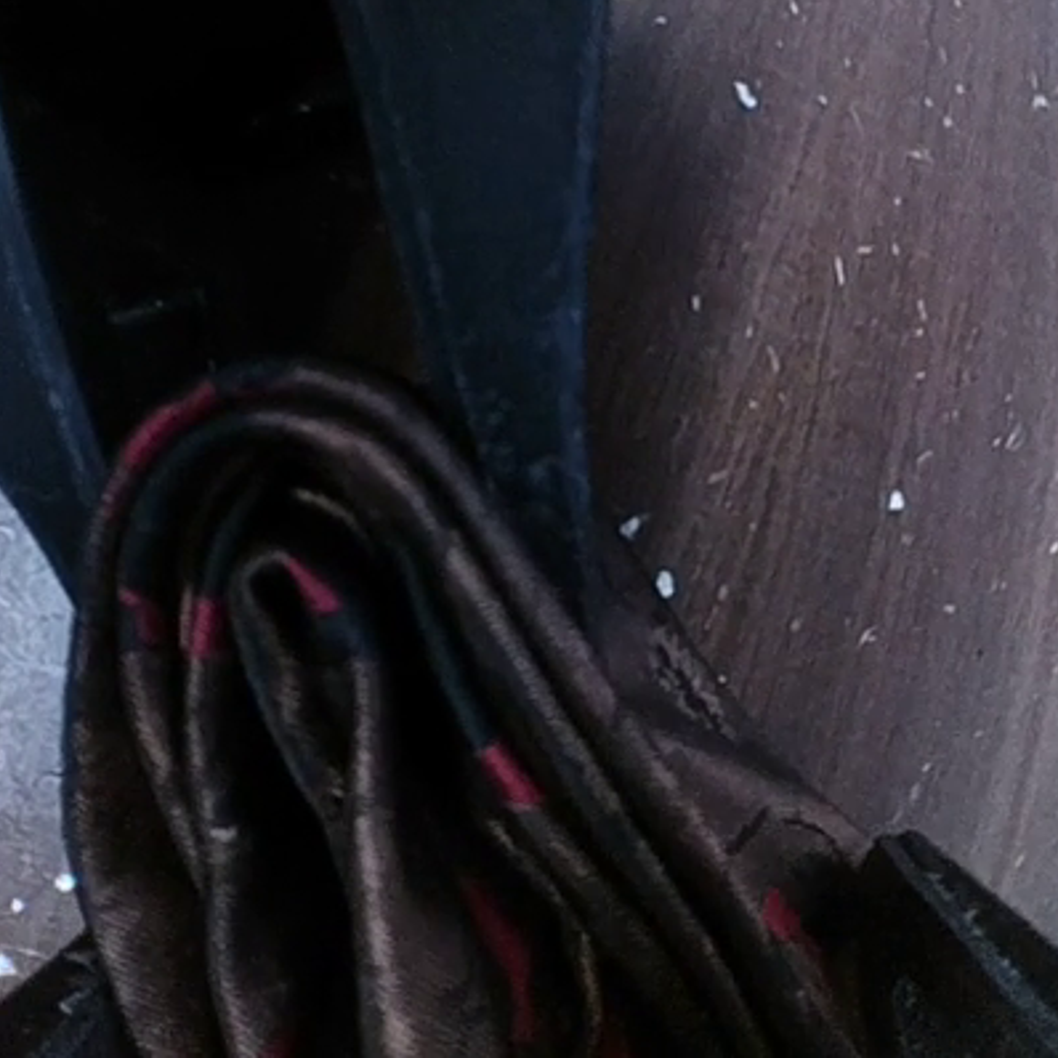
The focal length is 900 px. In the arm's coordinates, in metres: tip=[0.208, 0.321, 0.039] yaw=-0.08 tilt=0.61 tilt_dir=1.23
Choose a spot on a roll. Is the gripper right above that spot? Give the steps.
Roll: at (365, 820)
Spot straight below the gripper: (550, 898)
Gap right in the picture ≈ -0.020 m
Gap up in the picture ≈ 0.020 m
Picture right, in the arm's axes = (cos(yaw), sin(yaw)) = (cos(-0.08), sin(-0.08)) = (0.997, -0.080)
Picture up, in the arm's axes = (-sin(yaw), cos(yaw)) = (0.080, 0.997)
Move = gap right * picture right + gap up * picture up = -0.020 * (0.997, -0.080) + 0.020 * (0.080, 0.997) = (-0.018, 0.022) m
New position = tip + move = (0.208, 0.321) + (-0.018, 0.022) = (0.190, 0.343) m
Length of the move = sqrt((-0.018)^2 + 0.022^2) = 0.028 m
Lined up (within 0.02 m)? 0.028 >= 0.02, so no
